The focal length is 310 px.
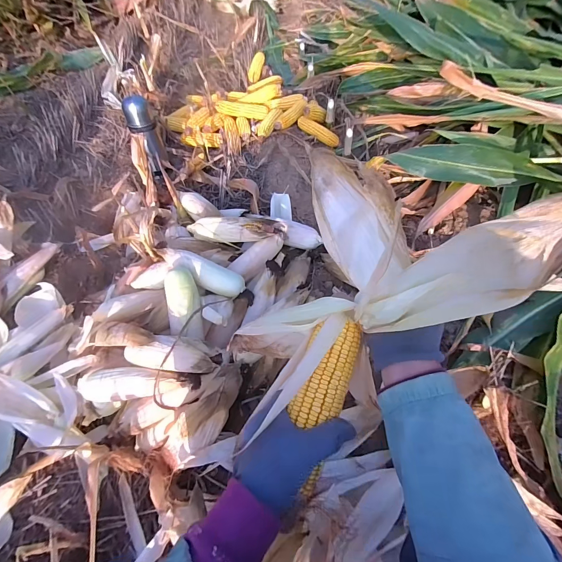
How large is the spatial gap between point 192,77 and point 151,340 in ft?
4.697

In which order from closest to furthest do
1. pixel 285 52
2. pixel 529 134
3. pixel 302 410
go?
pixel 302 410
pixel 529 134
pixel 285 52

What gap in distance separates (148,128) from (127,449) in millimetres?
1000

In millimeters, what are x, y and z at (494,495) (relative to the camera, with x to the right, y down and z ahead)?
(160, 160, 234)

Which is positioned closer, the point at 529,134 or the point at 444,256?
the point at 444,256

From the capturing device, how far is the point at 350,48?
1578 mm

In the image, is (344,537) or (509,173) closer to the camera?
(344,537)

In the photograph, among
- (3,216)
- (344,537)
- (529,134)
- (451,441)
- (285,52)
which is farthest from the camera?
(285,52)

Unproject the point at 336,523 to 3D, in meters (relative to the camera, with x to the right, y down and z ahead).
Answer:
(0.094, 0.411, 0.534)

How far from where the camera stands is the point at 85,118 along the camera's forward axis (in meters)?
1.462

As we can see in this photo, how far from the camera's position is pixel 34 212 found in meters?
1.017

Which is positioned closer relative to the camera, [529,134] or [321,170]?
[321,170]

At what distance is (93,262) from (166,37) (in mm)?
1763

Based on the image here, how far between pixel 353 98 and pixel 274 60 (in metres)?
0.715

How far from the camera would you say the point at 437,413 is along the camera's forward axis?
266 millimetres

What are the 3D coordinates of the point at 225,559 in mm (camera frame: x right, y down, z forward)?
(-40, 204, 232)

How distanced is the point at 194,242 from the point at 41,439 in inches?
21.16

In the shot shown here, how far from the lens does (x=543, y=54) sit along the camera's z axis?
1.011 m

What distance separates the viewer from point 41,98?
1.632 meters

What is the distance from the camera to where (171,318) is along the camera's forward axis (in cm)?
68.5

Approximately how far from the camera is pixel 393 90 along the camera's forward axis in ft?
4.183

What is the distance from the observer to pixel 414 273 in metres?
0.276

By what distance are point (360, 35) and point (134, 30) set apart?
145.6 centimetres
